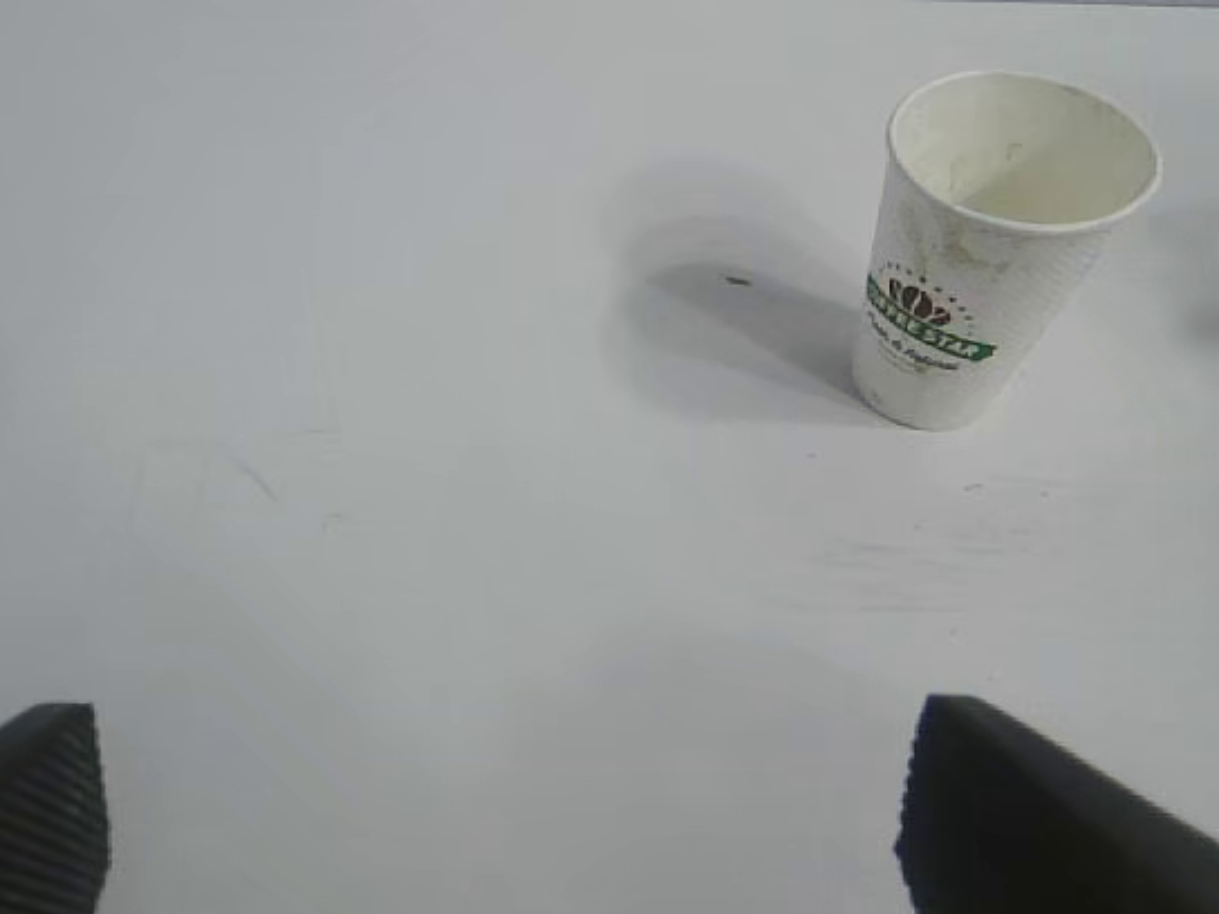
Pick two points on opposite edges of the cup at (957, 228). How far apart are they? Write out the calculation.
Physical size ≈ 7.6 cm
Edge pixels: (888, 175), (1058, 306)
Size in the image = sqrt((1058 - 888)^2 + (306 - 175)^2) = 215 px
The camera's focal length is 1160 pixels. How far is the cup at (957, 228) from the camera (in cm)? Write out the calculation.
Distance = focal length * physical size / size in the image = 1160 * 7.6 / 215 = 41.0 cm
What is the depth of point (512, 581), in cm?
42.7
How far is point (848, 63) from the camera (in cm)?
60.5
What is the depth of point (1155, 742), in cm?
39.0
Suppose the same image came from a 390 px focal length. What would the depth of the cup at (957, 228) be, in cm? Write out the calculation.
Distance = focal length * physical size / size in the image = 390 * 7.6 / 215 = 13.8 cm
